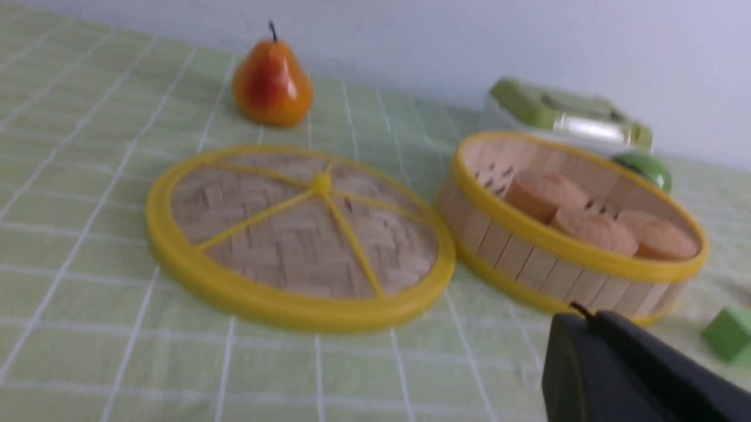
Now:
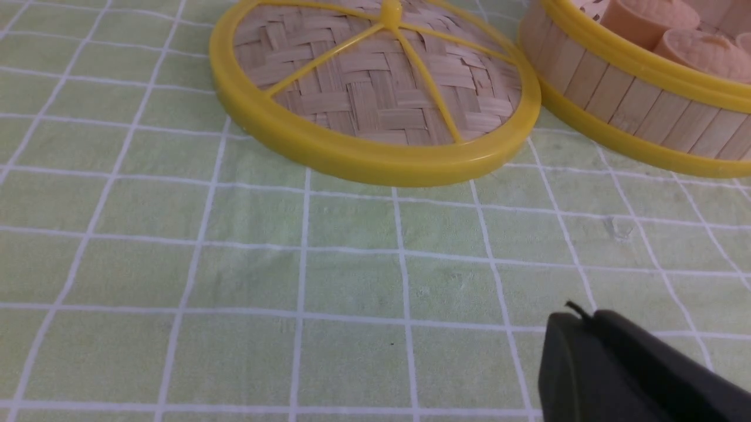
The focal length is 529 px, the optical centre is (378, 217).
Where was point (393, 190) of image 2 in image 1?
[316, 338]
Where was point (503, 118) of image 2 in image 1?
[422, 274]
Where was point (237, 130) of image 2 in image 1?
[165, 279]
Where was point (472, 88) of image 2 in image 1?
[393, 247]
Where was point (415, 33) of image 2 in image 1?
[343, 198]
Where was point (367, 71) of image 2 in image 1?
[297, 231]
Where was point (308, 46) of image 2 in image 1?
[243, 206]
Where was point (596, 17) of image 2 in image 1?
[502, 189]
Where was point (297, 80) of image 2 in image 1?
[229, 236]
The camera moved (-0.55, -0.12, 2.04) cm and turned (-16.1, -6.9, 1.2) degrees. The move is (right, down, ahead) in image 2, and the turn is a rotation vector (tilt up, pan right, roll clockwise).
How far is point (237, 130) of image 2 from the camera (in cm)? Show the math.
In image 1: (165, 279)
Lens distortion: small
Without the rotation = (165, 279) rotated by (16.1, 6.9, -1.2) degrees = (235, 133)
Parallax in y = 133 - 130 = 3 px, too small to triangulate
Depth by eye ≈ 30.2 cm
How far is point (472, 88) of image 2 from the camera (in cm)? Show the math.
In image 1: (393, 247)
Lens distortion: small
Without the rotation = (393, 247) rotated by (16.1, 6.9, -1.2) degrees = (458, 95)
Parallax in x = 458 - 472 = -14 px
Pixels from centre = 458 - 378 = 80 px
Depth = (focal length · move right - pixels from centre · move ahead) / parallax = (529 · (-0.55) - 80 · 2.04) / (-14) = (-290.95 - 163.2) / (-14) = -454.15 / (-14) = 32.4 cm
